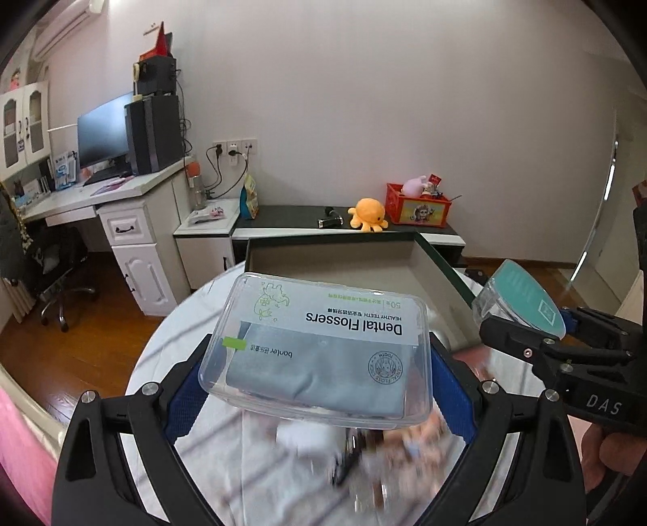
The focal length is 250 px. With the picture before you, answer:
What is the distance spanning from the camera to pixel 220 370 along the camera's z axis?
0.081 m

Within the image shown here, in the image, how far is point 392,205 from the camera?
1.293m

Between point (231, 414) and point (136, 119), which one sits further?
point (136, 119)

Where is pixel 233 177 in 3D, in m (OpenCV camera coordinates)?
(-0.464, -0.491, 1.265)

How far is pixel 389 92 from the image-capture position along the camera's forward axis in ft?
3.396

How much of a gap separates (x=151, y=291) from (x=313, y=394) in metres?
1.285

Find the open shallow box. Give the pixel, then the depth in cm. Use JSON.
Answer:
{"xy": [332, 255], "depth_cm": 39.3}

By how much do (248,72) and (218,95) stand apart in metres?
0.197

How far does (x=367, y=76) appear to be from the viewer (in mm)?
985

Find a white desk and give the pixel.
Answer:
(101, 198)

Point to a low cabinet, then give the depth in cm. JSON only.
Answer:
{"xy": [290, 216], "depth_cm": 126.3}

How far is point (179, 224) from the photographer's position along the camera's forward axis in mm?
1099

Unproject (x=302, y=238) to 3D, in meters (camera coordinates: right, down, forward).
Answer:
(-0.023, -0.042, 0.372)

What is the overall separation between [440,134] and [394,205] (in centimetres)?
53.3

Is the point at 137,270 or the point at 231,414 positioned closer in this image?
the point at 231,414

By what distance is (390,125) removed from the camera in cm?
114.4

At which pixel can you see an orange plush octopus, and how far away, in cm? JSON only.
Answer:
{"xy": [367, 213], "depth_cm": 113.5}

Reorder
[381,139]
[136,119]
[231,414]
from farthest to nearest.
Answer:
[381,139]
[136,119]
[231,414]

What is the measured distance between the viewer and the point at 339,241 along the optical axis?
1.263 ft

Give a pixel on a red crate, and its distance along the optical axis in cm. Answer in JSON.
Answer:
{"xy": [417, 208], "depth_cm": 121.0}

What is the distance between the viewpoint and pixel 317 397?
0.077m

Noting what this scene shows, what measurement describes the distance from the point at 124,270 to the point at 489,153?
7.203 ft

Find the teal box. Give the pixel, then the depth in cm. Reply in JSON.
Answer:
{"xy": [522, 300], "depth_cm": 11.1}
